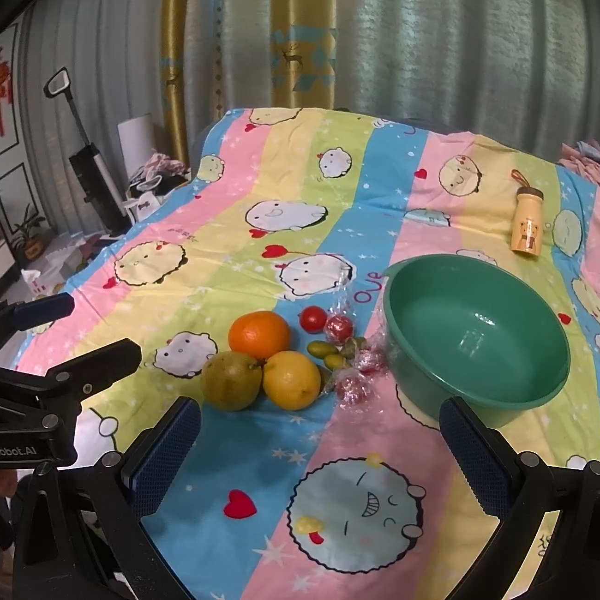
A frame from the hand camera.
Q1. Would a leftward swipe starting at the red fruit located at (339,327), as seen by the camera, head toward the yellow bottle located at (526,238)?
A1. No.

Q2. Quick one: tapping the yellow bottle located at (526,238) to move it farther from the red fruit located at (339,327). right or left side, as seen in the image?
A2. Left.

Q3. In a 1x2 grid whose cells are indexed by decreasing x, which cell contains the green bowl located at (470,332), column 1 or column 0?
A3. Column 0.

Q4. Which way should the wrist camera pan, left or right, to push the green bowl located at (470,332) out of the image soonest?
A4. Left.

